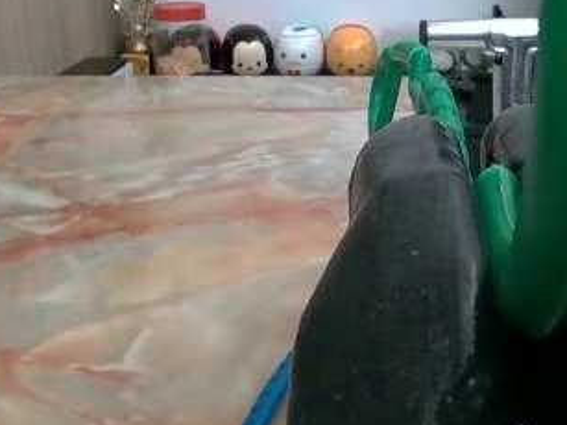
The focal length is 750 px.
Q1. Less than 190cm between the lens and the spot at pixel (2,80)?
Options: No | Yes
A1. Yes

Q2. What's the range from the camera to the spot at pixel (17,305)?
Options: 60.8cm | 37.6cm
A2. 37.6cm

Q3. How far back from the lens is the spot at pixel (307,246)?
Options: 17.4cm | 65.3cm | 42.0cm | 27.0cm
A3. 42.0cm

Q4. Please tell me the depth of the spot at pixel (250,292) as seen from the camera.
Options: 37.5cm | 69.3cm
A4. 37.5cm

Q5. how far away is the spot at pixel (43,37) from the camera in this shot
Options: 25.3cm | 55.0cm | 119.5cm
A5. 119.5cm

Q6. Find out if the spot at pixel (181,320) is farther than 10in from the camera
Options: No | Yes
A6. Yes

